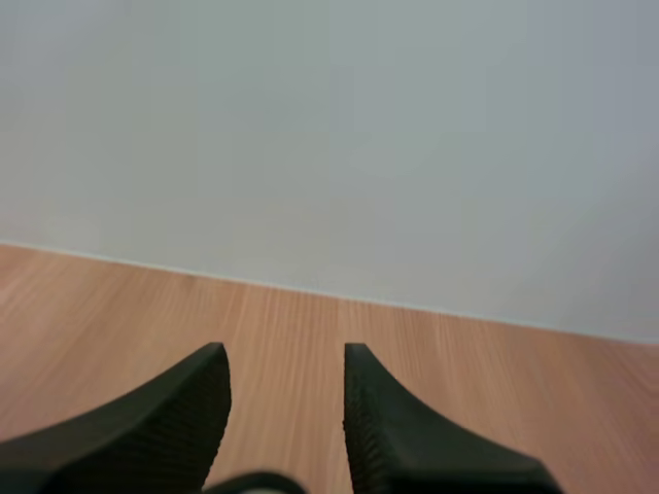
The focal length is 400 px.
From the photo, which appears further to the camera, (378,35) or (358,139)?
(358,139)

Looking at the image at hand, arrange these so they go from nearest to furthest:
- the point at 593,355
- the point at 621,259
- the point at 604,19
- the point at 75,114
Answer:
the point at 604,19, the point at 75,114, the point at 621,259, the point at 593,355

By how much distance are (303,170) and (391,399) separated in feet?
0.760

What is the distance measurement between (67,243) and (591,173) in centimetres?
42.0

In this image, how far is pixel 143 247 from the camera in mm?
341

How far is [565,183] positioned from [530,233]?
0.044 m

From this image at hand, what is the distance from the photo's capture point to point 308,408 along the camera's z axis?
0.261m

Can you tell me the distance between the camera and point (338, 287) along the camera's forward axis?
0.353 metres

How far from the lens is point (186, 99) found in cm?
26.5

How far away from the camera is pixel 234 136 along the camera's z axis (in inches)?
10.93

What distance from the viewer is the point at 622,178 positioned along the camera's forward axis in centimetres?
27.7

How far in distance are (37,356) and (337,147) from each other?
244 mm

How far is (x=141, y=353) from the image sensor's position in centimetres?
27.6

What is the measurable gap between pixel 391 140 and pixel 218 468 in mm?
229

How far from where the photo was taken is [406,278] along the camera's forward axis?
34.2 cm

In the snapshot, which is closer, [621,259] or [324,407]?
[324,407]

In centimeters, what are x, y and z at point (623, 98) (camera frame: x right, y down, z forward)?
(18.2, -9.6, 24.6)

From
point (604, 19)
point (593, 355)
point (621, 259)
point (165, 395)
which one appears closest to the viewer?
point (165, 395)

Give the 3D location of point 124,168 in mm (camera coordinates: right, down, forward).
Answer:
(-156, -62, 298)

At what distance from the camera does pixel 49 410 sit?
0.233 meters

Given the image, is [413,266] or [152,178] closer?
[152,178]

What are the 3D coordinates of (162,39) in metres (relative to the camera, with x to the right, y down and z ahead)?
(-0.105, -0.131, 0.244)

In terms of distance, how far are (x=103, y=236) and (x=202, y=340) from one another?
13.3 cm
